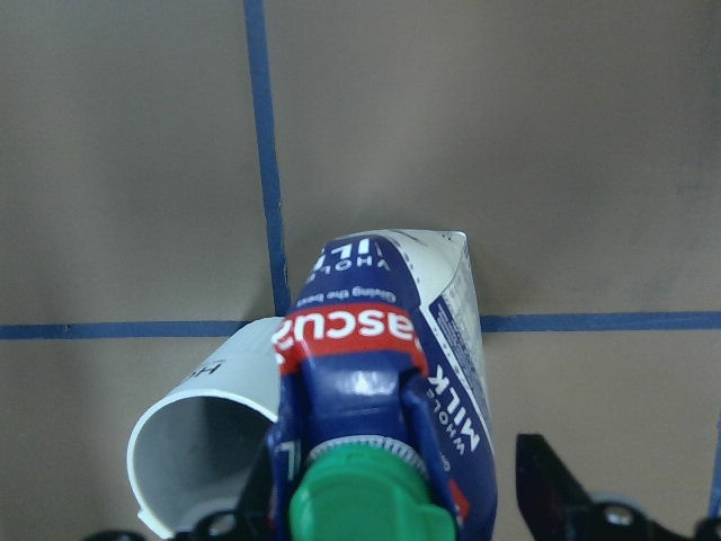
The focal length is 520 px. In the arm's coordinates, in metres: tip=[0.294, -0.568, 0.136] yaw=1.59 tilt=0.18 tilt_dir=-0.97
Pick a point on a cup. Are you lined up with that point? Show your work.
Cup: pixel (194, 444)
Spot straight below the gripper: (420, 329)
Offset right in the picture ≈ -0.111 m
Offset up in the picture ≈ -0.047 m
Picture right, in the arm's axes = (cos(yaw), sin(yaw)) = (cos(1.59), sin(1.59)) = (-0.019, 1.000)
Picture up, in the arm's axes = (-sin(yaw), cos(yaw)) = (-1.000, -0.019)
Move = offset right × picture right + offset up × picture up = -0.111 × (-0.019, 1.000) + (-0.047) × (-1.000, -0.019) = (0.049, -0.110) m
Target = tip + move = (0.294, -0.568) + (0.049, -0.110) = (0.343, -0.678) m
Length of the move = √(0.049² + (-0.110)²) = 0.120 m
Lined up (within 0.02 m)? 0.120 ≥ 0.02, so no
